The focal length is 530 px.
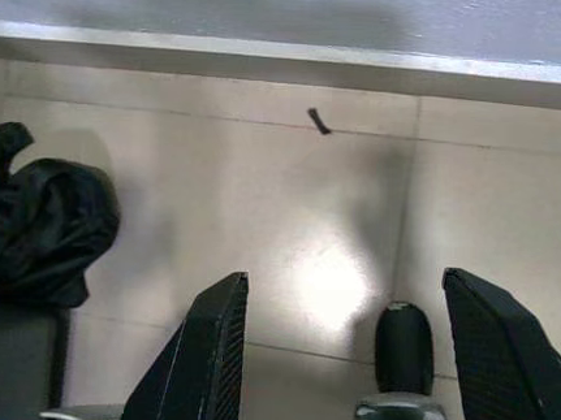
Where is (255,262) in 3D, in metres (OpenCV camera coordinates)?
(-0.033, 0.068, 0.693)

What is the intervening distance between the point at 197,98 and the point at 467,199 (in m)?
0.377

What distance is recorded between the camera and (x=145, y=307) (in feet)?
2.343

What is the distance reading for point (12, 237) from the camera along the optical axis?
67.4 centimetres

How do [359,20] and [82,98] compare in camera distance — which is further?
[82,98]

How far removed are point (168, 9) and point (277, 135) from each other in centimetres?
22.0

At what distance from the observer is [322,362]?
0.672m

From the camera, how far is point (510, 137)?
2.127 feet

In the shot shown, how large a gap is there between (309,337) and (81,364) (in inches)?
12.52

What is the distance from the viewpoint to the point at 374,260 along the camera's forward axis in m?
0.667

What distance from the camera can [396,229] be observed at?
2.181 ft

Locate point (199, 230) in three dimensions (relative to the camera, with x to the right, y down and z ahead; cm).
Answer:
(-10.8, 2.8, 70.7)

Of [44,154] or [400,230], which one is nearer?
[400,230]

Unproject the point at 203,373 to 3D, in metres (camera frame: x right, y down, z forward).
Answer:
(-0.011, 0.024, 0.078)

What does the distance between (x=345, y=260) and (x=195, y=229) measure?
0.666 feet

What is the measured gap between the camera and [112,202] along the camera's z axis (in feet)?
2.385

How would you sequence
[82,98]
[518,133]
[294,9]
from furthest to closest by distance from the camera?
[82,98] > [518,133] > [294,9]

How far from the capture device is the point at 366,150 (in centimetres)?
67.5

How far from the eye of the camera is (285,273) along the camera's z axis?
0.685 meters

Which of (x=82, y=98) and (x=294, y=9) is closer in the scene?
(x=294, y=9)

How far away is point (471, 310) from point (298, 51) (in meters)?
0.523

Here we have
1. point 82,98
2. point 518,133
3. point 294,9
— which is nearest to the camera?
point 294,9

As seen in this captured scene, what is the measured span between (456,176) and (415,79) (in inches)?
5.28
